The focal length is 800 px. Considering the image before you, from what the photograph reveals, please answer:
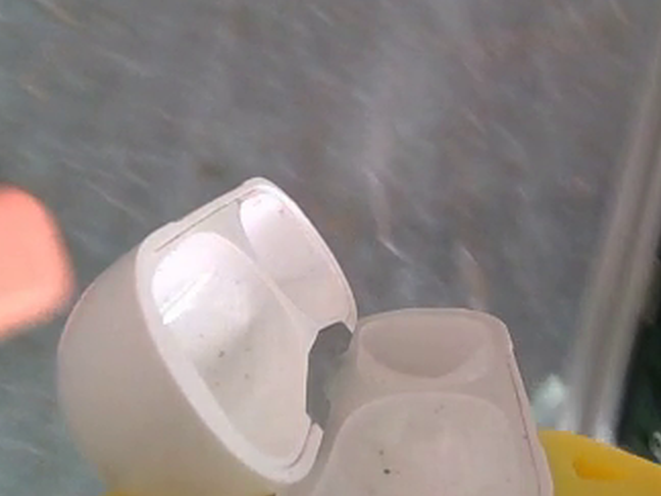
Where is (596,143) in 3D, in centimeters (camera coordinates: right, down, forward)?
(16.4, -6.4, 47.7)

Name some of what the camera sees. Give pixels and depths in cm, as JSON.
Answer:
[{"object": "white charging case", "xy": [411, 486], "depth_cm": 6.3}]

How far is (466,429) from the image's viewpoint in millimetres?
69

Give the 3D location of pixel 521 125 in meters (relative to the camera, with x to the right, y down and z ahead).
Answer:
(0.107, -0.069, 0.439)

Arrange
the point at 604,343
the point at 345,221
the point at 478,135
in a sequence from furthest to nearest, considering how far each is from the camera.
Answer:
1. the point at 604,343
2. the point at 478,135
3. the point at 345,221

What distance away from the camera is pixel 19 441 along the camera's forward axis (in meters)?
0.279

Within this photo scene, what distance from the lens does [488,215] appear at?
415 millimetres

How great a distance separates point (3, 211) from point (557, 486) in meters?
0.230

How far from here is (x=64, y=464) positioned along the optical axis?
287 millimetres

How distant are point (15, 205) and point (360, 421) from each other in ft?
0.730

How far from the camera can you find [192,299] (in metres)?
0.071

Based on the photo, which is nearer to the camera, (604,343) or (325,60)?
(325,60)

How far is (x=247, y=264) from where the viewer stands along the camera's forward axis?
0.082 metres

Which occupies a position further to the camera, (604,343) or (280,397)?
(604,343)

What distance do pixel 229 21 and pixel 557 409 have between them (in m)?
0.262

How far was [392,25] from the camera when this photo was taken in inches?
15.39

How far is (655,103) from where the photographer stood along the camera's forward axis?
52.4 centimetres

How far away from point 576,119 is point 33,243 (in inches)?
12.72
